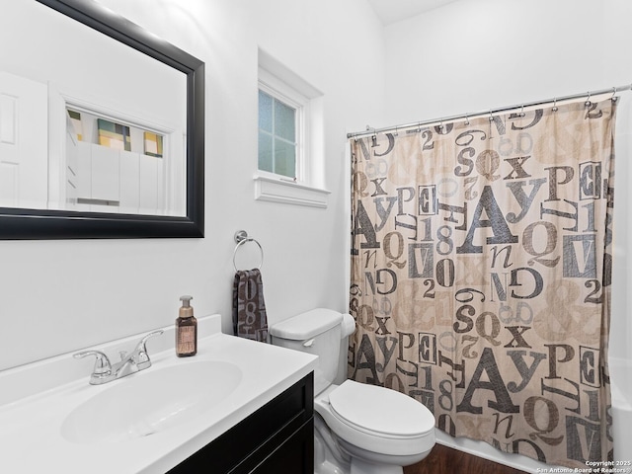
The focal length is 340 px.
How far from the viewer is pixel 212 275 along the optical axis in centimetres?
128

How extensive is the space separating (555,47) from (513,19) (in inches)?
13.5

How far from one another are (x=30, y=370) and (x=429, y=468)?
5.82 feet

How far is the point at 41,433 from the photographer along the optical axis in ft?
2.23

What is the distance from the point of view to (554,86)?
84.2 inches

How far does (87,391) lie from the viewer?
0.85m

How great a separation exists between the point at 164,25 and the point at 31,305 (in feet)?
3.02

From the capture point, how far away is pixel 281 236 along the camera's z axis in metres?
1.62

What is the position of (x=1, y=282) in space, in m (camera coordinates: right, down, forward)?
(-0.72, 0.11, 0.78)

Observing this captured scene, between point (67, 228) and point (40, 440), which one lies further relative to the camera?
point (67, 228)

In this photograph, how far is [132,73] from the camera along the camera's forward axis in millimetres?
1026

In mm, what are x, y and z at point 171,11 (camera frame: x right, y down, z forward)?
(-476, -743, 1120)

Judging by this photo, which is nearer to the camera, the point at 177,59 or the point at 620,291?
the point at 177,59

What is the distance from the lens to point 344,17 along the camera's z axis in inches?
84.4

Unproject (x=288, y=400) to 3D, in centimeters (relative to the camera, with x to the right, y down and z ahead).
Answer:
(-8, 46, 96)

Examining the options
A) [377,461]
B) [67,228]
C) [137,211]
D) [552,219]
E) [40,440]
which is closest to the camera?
[40,440]

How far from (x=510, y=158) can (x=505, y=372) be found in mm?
1073

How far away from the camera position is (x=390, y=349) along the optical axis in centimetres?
200

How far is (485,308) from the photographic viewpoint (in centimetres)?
175

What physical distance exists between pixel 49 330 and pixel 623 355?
212cm

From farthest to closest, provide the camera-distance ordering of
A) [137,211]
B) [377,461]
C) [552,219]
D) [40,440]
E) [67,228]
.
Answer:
1. [552,219]
2. [377,461]
3. [137,211]
4. [67,228]
5. [40,440]

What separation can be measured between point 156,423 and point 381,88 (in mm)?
2575

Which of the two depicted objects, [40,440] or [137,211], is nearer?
[40,440]
